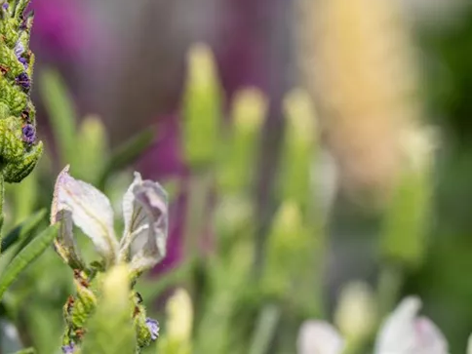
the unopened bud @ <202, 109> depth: 36.7 cm
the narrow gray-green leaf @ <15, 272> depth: 23.5 cm
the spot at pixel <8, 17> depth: 23.9 cm
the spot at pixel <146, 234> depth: 24.1 cm
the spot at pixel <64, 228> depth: 23.8 cm
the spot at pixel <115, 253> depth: 23.8 cm
